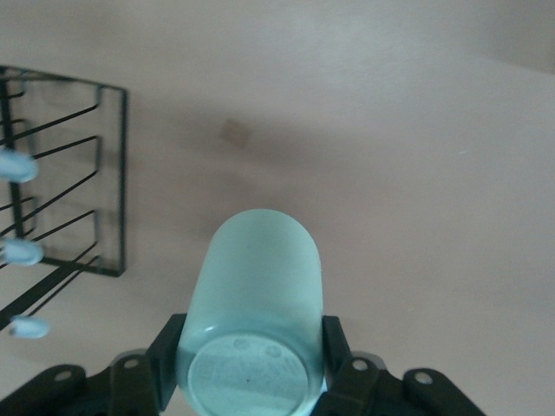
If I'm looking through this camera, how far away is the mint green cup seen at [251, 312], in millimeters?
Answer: 125 millimeters
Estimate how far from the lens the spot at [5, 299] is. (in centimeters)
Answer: 45.4 centimeters
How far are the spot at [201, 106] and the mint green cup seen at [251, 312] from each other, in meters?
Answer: 0.275 meters
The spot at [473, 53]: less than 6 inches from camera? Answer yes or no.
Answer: no
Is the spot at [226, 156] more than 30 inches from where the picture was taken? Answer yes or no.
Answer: no
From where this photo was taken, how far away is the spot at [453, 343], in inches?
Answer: 17.2 inches
